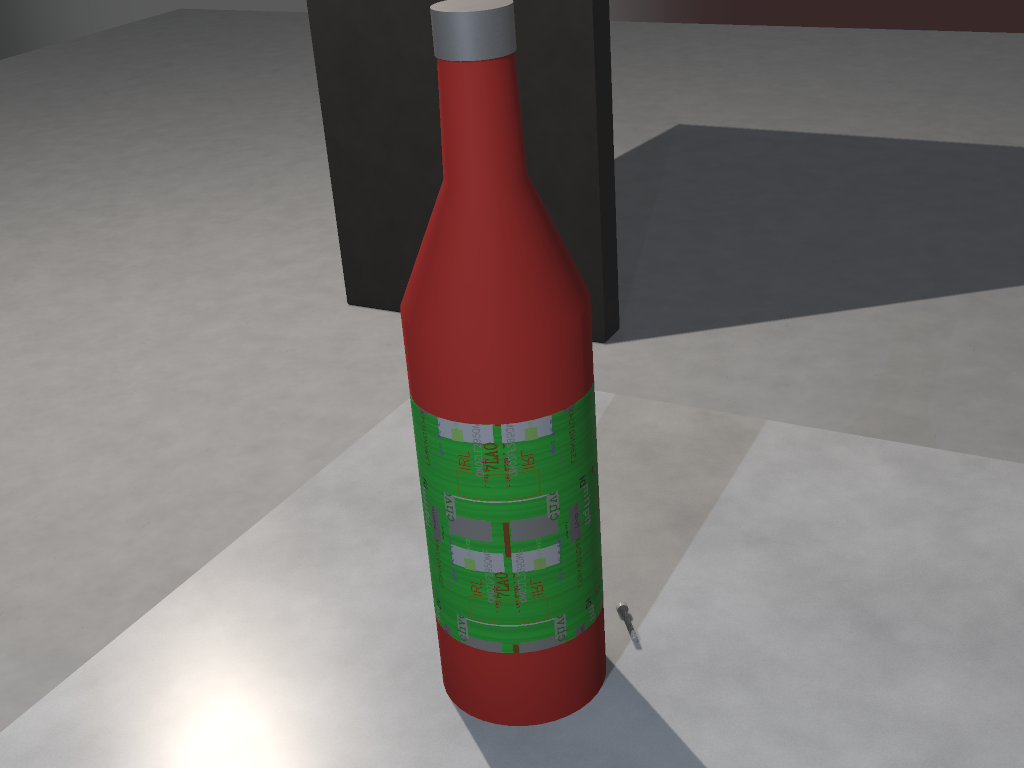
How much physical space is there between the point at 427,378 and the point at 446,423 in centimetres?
1.9

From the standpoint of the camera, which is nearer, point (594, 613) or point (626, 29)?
point (594, 613)

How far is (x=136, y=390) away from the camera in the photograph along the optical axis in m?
2.29

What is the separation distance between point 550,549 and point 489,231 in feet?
0.44

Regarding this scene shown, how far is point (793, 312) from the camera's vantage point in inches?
94.66

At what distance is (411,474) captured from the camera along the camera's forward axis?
2.482 ft

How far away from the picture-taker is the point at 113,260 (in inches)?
115.15

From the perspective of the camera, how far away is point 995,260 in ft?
8.42

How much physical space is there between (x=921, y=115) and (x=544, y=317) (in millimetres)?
3362

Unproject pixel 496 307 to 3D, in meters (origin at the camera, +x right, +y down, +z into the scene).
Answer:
(-0.006, -0.028, 0.471)

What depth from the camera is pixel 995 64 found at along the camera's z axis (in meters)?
4.02

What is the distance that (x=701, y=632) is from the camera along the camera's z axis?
0.60 metres

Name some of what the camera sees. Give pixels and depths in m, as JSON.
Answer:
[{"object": "bolt", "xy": [623, 612], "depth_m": 0.616}]

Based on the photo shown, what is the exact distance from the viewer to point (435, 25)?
17.75 inches

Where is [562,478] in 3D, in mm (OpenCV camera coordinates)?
(20, 38, 507)

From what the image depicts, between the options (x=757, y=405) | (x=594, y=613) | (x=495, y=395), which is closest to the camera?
(x=495, y=395)

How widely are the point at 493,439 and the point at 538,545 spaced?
5.3 centimetres

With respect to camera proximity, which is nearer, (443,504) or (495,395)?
(495,395)
